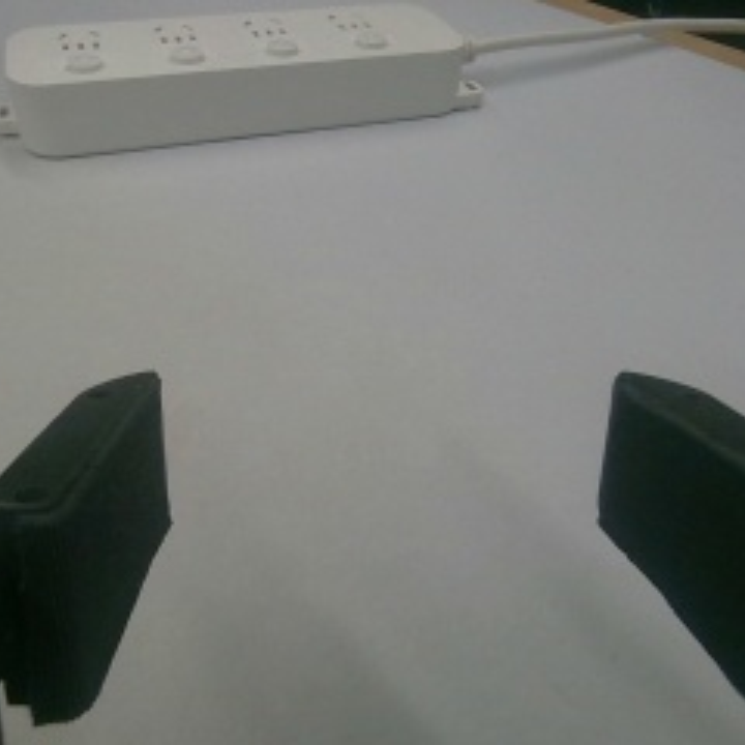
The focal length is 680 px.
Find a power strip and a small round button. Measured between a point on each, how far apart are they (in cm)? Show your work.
Power strip: at (138, 85), depth ≈ 27.2 cm
Small round button: at (187, 54), depth ≈ 28.3 cm
Gap in the image plane ≈ 2.5 cm
Depth gap = 28.3 - 27.2 = 1.1 cm
Total distance = √(gap in the image plane² + depth gap²) = √(2.5² + 1.1²) = 2.7 cm
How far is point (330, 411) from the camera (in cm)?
18.7
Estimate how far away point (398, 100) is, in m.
0.311
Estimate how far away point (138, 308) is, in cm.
21.4
